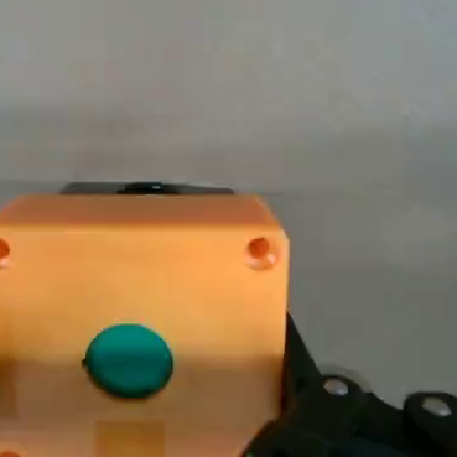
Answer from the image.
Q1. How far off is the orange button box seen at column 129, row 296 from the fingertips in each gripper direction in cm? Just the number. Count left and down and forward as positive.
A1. (0.0, -2.4, -3.7)

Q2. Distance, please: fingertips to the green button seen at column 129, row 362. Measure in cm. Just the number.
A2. 3.8

